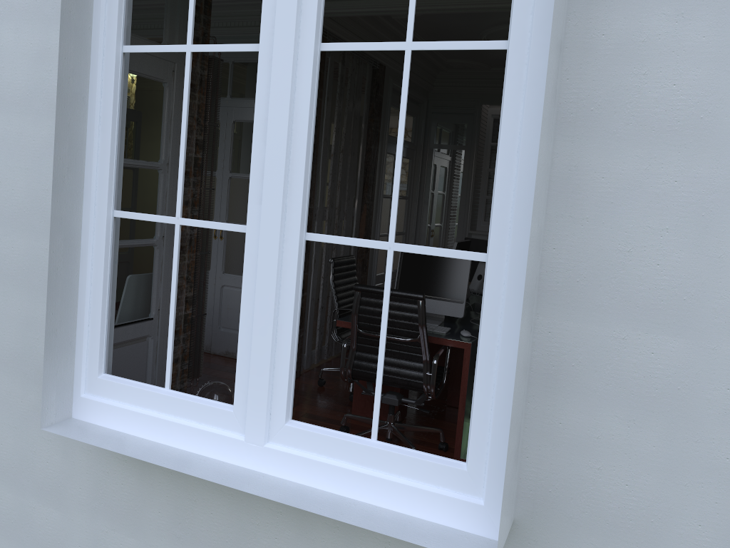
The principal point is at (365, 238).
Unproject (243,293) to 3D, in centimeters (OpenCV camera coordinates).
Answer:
(-37, 17, 192)

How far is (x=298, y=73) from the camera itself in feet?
5.97

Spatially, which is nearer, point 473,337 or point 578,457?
point 578,457

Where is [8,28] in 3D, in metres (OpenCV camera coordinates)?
(-1.37, -0.81, 2.43)

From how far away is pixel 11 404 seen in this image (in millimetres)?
2501

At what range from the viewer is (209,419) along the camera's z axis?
1984 mm

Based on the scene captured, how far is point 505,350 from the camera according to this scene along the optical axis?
1.60 m

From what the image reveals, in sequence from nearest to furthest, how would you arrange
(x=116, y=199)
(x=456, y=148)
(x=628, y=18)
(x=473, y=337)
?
1. (x=628, y=18)
2. (x=116, y=199)
3. (x=473, y=337)
4. (x=456, y=148)

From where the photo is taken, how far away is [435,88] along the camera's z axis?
7351 mm

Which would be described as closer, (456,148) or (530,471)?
(530,471)

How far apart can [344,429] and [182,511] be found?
1.90 metres

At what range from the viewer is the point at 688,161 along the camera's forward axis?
155 centimetres

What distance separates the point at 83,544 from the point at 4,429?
56cm

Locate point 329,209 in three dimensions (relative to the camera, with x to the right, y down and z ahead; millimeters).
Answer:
(-304, -252, 5443)

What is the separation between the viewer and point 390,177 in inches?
266

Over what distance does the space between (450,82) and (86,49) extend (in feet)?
18.6

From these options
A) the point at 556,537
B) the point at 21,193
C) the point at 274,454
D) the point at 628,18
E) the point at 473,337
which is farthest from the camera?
the point at 473,337

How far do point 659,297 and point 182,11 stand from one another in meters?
3.01

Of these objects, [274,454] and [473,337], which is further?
[473,337]

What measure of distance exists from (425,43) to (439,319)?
9.05 ft

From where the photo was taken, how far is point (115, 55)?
208 centimetres

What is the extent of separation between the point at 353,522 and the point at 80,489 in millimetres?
1276

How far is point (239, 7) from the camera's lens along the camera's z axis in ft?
17.2
